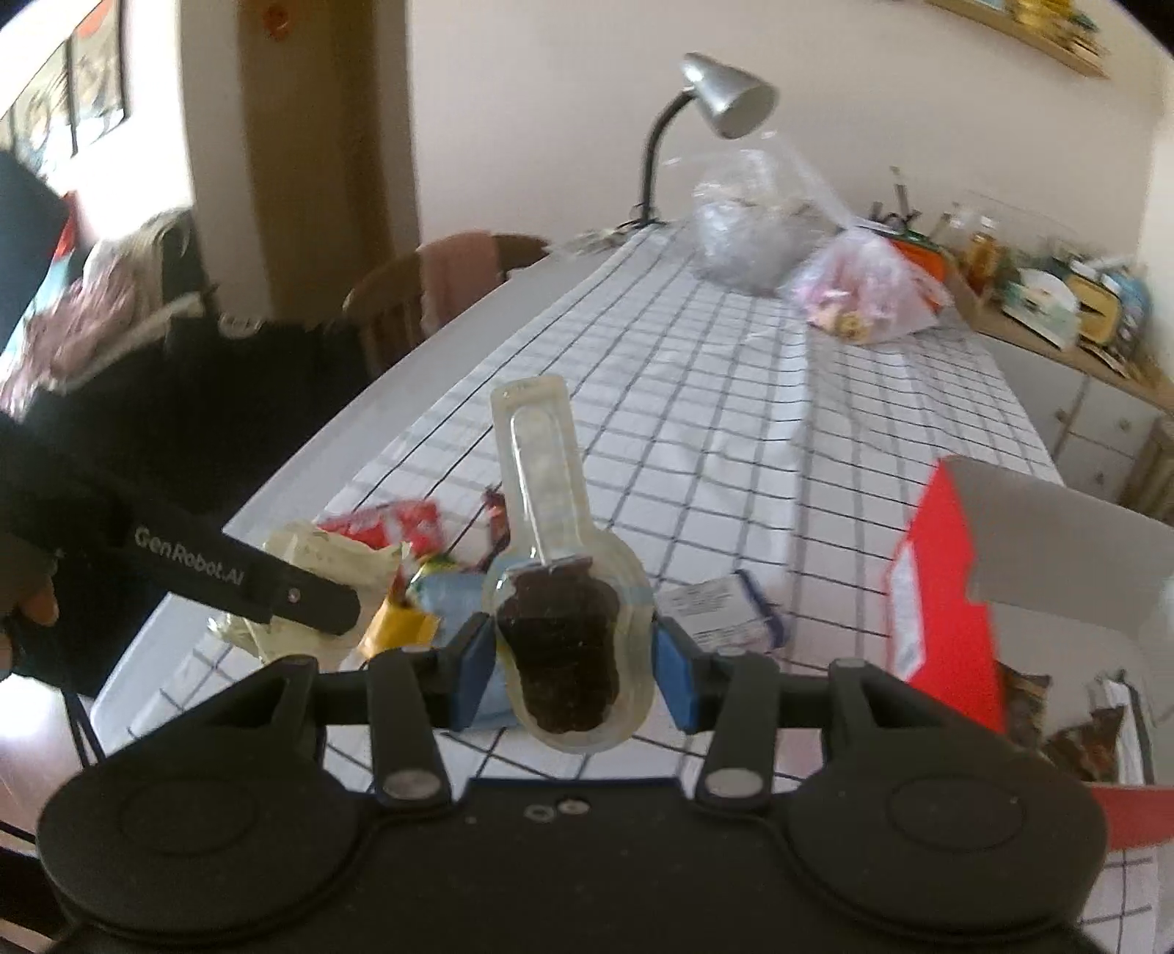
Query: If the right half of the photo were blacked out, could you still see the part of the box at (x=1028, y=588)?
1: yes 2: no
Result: 2
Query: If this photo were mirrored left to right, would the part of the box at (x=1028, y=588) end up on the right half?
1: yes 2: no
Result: 2
